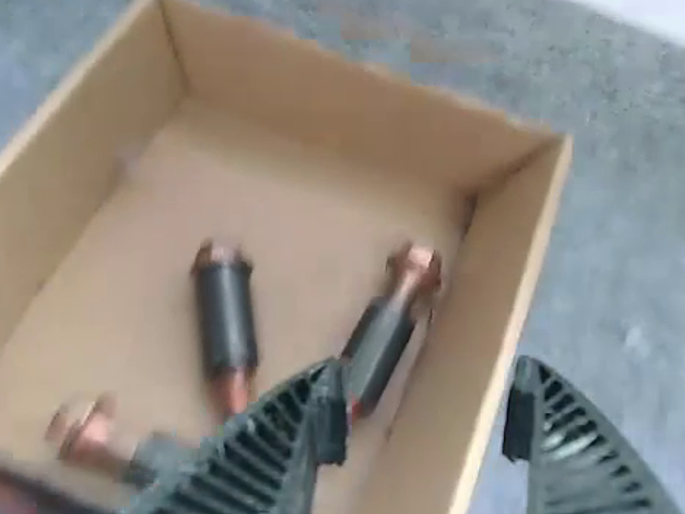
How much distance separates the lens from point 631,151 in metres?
0.273

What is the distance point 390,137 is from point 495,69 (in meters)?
0.082

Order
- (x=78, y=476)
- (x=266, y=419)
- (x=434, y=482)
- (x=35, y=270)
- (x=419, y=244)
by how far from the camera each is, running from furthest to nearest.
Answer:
1. (x=419, y=244)
2. (x=35, y=270)
3. (x=78, y=476)
4. (x=434, y=482)
5. (x=266, y=419)

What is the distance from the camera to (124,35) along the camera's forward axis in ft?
0.723

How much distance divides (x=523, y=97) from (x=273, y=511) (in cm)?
23.9

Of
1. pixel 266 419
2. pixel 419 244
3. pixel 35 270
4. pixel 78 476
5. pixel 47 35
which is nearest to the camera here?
pixel 266 419

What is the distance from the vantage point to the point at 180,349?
0.729 feet

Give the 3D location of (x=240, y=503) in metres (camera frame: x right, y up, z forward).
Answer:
(-0.013, -0.033, 0.090)

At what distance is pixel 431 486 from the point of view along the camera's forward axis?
16.6cm

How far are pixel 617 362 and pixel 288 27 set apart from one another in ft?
0.651

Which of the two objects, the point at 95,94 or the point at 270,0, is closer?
the point at 95,94

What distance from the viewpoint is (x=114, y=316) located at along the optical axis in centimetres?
22.6

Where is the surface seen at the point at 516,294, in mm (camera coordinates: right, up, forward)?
(49, -11, 182)

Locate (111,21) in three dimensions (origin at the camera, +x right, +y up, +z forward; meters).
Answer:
(-0.098, 0.101, 0.293)

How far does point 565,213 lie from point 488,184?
0.127ft

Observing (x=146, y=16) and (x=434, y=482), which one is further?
(x=146, y=16)

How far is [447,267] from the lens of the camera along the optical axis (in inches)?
9.48

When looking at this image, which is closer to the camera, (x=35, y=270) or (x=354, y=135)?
(x=35, y=270)

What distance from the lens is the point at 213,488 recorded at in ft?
0.300

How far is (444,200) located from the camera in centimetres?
25.4

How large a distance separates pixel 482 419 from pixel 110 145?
0.158 metres

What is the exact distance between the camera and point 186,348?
0.730 feet

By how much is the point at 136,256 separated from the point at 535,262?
0.448 feet
